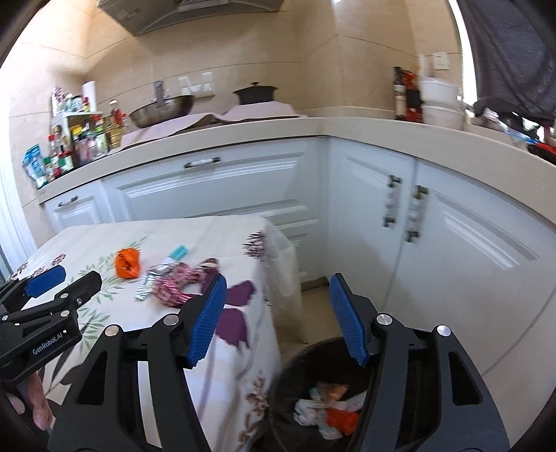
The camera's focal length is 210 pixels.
estimated depth of point (251, 192): 70.7 cm
point (144, 248) camera range: 33.5 cm
greater camera distance (point (325, 202), point (371, 259)): point (325, 202)
point (421, 276) camera range: 36.3 cm
